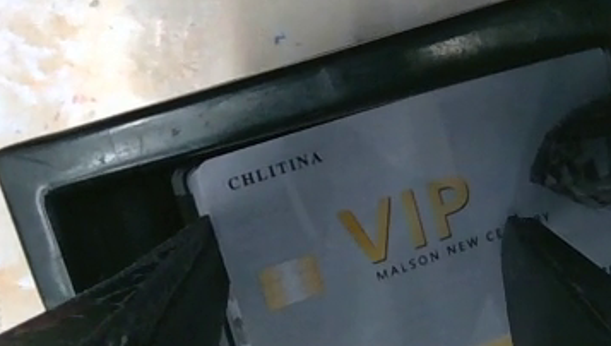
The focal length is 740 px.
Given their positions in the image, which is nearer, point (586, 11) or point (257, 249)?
point (586, 11)

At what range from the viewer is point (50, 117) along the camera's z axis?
232mm

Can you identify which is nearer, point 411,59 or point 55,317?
point 55,317

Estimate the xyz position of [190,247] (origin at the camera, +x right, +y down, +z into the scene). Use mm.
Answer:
(-19, 12, 128)

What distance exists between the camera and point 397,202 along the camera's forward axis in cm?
13.9

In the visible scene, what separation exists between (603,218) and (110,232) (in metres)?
0.093

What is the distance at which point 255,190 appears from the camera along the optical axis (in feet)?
0.460

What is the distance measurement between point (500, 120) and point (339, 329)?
5.1 centimetres

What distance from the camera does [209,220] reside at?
141 millimetres

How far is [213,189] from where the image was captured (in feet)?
0.459

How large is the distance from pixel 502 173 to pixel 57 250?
0.271 feet

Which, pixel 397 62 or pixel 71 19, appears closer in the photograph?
pixel 397 62

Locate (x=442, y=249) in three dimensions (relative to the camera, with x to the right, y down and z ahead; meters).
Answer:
(0.026, 0.014, 0.140)

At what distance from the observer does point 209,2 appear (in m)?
0.205

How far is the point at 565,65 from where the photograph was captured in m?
0.124

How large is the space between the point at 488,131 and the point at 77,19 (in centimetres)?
13.8

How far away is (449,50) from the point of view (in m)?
0.127

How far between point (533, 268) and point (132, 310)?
6.2cm

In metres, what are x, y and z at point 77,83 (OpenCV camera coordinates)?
(-0.066, -0.027, 0.225)

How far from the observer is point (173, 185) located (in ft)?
0.480

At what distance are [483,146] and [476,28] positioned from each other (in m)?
0.021

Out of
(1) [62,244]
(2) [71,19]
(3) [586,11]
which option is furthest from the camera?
(2) [71,19]

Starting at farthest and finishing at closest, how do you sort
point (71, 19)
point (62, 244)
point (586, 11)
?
point (71, 19), point (62, 244), point (586, 11)
